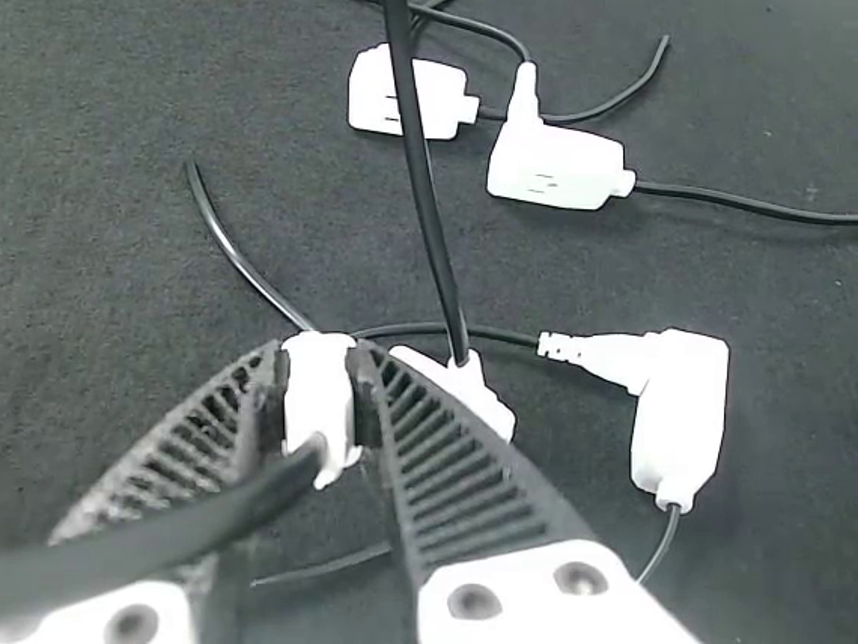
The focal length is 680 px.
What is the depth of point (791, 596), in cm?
20.5
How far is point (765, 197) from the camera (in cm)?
27.7
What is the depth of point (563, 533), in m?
0.086
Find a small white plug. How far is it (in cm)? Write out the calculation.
Location: (315, 410)
Edges: (283, 410), (354, 410)
Apparent size = 354 - 283 = 71 px
True size ≈ 1.3 cm
Depth = focal length × true size / apparent size = 680 × 1.3 / 71 = 12.5 cm
